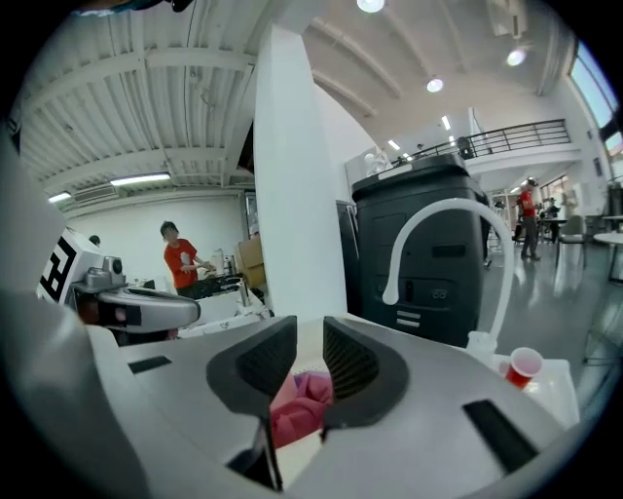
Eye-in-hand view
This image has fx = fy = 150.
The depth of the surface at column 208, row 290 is 4.0 feet.
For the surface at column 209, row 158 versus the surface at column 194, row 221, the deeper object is the surface at column 194, row 221.
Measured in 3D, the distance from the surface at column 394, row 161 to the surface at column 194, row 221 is 22.5 feet.
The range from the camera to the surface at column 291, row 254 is 1.4 feet.
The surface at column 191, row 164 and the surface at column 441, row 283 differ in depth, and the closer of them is the surface at column 441, row 283.
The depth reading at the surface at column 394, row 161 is 15.9 feet.
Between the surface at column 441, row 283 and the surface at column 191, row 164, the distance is 12.0 feet.
